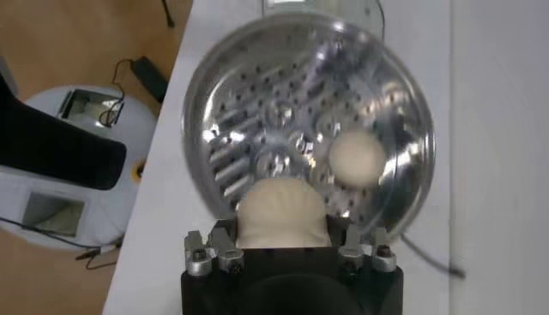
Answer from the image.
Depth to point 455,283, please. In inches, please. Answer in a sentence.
The distance between the lens and point 455,283 is 20.7 in.

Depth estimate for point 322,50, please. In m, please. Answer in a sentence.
Looking through the camera, point 322,50 is about 0.397 m away.

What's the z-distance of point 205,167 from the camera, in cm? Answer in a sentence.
The camera sees point 205,167 at a depth of 36.1 cm.

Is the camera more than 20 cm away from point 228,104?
yes

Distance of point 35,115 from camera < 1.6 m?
yes

